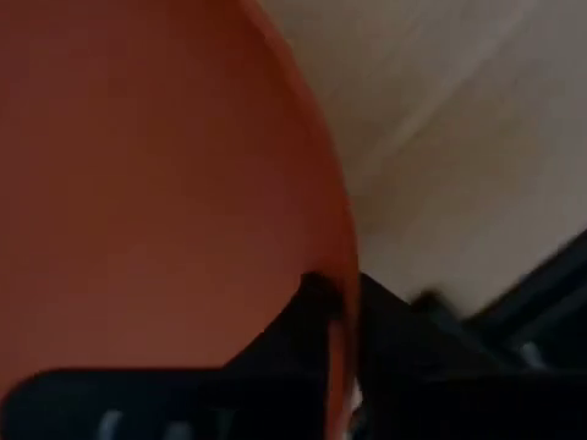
In terms of distance to the camera, between the spot at (530, 111) and the spot at (482, 312) the larger belongs to the spot at (482, 312).
The depth of the spot at (404, 58) is 0.104 meters.
The segment joining the spot at (199, 56) and the spot at (509, 148) has a length of 0.090 meters.
Checking the spot at (442, 309) against the spot at (509, 148), the farther from the camera turns out to be the spot at (442, 309).
The spot at (199, 56) has a depth from the camera of 0.106 meters.
The depth of the spot at (248, 161) is 0.114 meters.
The 3D distance between the spot at (482, 312) and the spot at (248, 161) comes to 0.096 meters.
